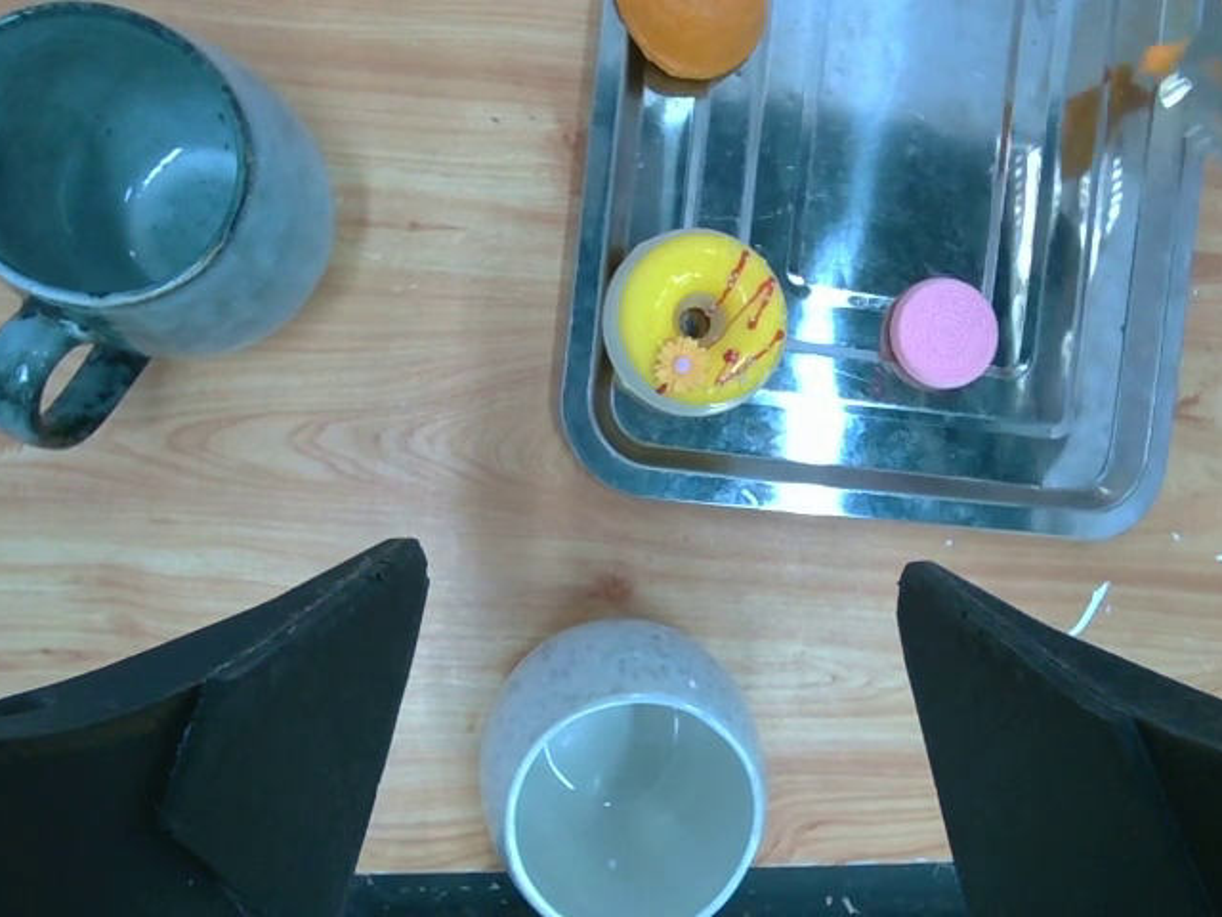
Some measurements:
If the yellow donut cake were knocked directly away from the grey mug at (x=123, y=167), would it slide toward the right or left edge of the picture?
right
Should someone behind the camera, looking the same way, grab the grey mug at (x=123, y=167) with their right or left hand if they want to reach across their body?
right
